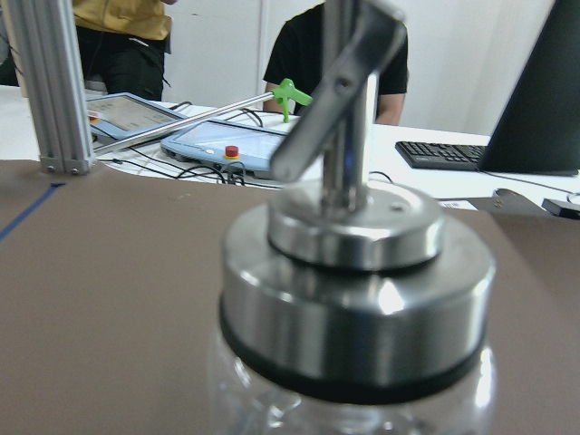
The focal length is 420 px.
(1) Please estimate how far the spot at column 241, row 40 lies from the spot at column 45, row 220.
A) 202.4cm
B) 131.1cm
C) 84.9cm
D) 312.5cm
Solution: A)
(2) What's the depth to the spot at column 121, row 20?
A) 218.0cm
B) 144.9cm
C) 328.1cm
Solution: B)
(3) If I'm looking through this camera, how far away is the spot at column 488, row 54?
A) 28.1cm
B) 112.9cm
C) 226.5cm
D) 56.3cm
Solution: C)
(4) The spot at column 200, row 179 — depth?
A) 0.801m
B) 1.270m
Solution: A)
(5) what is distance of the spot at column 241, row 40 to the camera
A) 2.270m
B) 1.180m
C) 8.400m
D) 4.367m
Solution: A)
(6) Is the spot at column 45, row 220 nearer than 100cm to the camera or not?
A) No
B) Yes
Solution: B)
